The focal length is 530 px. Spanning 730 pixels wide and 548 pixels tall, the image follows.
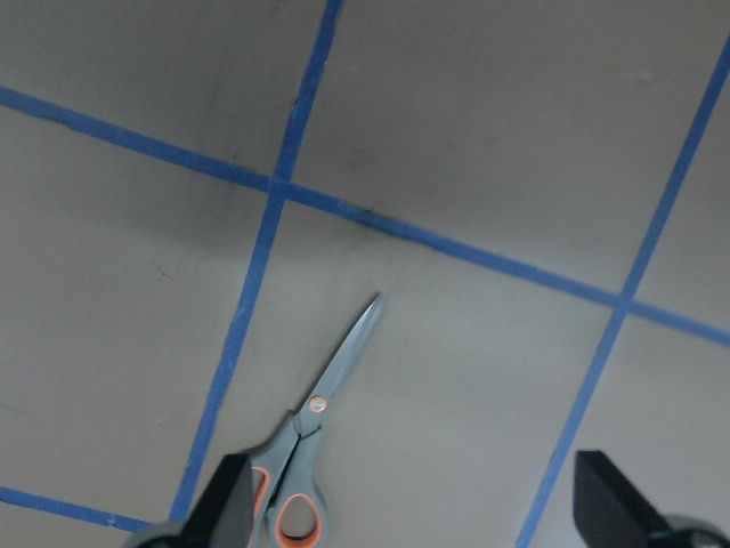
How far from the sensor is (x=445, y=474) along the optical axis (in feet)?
1.186

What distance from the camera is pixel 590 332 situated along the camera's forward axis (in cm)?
35.3

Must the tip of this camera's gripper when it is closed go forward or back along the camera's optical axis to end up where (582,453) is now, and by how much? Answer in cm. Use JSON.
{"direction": "back", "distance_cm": 1.9}

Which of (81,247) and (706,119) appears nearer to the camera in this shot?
(81,247)

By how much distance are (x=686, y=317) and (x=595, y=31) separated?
0.197m

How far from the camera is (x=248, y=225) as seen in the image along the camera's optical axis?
319mm

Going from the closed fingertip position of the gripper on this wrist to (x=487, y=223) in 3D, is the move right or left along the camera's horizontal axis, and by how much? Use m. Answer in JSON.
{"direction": "right", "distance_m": 0.062}

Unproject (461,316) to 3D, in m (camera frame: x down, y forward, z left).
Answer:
(0.028, 0.342, -0.059)

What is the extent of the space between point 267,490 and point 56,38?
0.974 feet

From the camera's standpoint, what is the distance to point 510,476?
1.204 feet

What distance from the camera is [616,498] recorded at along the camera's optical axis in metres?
0.120

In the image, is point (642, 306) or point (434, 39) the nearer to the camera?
point (434, 39)

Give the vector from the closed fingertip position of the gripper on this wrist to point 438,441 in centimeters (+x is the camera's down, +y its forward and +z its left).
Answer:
(5.5, 19.6, -3.4)

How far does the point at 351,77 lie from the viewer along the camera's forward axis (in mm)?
309

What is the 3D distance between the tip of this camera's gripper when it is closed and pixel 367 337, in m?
0.179

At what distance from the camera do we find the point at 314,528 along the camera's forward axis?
1.184 ft

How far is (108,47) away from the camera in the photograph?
0.963 ft

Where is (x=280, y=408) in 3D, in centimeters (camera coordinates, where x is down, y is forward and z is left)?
(8.8, 34.2, 5.8)

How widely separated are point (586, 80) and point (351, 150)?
15.0cm

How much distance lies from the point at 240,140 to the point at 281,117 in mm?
28

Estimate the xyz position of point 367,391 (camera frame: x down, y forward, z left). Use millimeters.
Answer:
(77, 345, 1)

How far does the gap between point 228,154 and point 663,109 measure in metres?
0.270

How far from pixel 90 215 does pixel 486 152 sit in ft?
0.785

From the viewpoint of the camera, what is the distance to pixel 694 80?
0.329m
